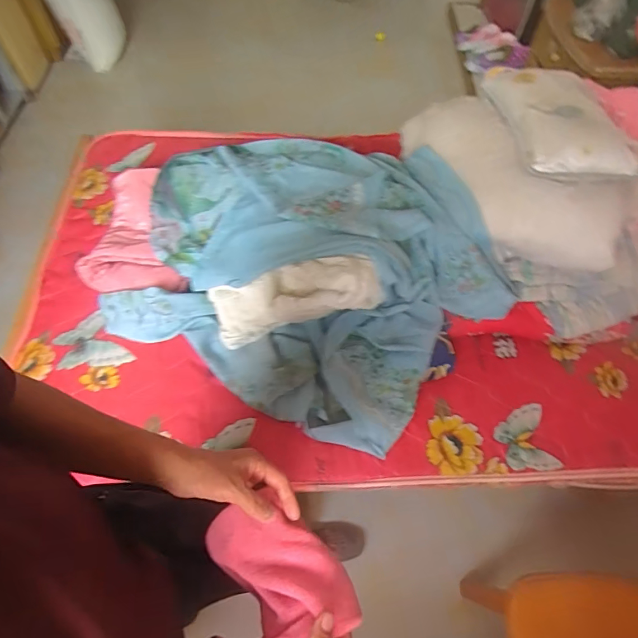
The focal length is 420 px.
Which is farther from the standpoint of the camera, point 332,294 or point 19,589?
point 332,294

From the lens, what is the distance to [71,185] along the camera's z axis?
1298mm

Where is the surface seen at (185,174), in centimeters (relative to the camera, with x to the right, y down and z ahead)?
(-36.9, -40.2, 118.5)

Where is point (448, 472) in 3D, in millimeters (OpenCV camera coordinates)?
(288, 343, 940)

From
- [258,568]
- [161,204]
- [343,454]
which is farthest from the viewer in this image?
[161,204]

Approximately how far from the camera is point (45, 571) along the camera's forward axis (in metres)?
0.251

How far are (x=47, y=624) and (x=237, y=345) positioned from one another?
0.811m

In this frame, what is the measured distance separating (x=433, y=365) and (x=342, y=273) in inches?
13.48

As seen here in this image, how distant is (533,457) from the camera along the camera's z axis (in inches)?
37.42

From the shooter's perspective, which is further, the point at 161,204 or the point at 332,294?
the point at 161,204

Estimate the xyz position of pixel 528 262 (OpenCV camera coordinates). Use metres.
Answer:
(0.519, -0.140, 1.042)

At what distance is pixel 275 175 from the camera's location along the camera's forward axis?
3.602ft

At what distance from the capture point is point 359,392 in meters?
0.996

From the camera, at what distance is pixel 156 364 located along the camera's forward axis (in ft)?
3.483

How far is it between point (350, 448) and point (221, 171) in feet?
2.661

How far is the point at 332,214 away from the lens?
39.41 inches

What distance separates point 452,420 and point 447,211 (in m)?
0.494

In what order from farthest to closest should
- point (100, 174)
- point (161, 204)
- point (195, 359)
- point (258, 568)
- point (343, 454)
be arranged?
1. point (100, 174)
2. point (161, 204)
3. point (195, 359)
4. point (343, 454)
5. point (258, 568)

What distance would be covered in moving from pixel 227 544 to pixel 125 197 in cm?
103.9

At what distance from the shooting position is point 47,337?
107.4 centimetres

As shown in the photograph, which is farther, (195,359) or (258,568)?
(195,359)

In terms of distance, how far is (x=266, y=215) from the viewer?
101.2 centimetres

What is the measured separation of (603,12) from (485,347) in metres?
1.129
